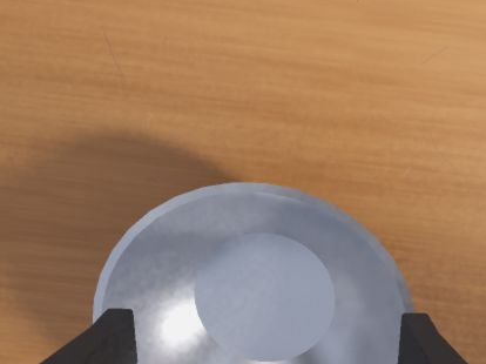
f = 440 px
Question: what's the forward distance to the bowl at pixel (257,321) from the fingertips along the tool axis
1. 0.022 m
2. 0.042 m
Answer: 2. 0.042 m

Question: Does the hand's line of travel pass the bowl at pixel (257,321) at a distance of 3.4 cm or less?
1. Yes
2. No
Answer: 1. Yes

